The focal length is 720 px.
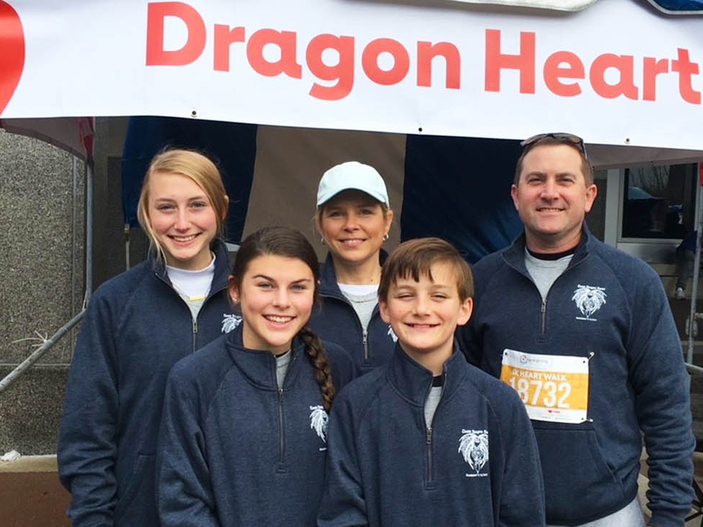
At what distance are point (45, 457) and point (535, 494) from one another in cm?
376

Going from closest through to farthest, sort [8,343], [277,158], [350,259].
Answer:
[350,259] → [277,158] → [8,343]

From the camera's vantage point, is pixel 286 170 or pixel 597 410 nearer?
pixel 597 410

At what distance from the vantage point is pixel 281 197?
3659 mm

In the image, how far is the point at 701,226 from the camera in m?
4.70

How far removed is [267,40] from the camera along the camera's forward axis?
2.09m

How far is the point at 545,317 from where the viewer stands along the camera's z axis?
1909mm

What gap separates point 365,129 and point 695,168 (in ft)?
18.3

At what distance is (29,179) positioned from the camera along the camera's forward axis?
4440 mm

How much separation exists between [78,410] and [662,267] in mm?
5865

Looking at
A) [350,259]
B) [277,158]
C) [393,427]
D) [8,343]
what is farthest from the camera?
[8,343]

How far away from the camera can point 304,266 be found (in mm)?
1754

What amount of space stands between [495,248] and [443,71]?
5.53ft

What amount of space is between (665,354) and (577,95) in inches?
34.8

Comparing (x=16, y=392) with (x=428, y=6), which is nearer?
(x=428, y=6)

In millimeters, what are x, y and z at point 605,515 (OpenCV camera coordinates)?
(674, 669, 1880)

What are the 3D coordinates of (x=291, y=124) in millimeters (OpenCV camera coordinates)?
(-179, -413, 2132)

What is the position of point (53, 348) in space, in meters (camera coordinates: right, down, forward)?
(-1.87, 0.54, 4.54)

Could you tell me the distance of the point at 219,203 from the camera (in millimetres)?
1961

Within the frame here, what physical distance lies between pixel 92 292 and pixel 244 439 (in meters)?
2.29

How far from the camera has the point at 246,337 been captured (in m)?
1.74

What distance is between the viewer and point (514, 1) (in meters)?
2.20

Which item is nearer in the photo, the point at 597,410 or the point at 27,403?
the point at 597,410
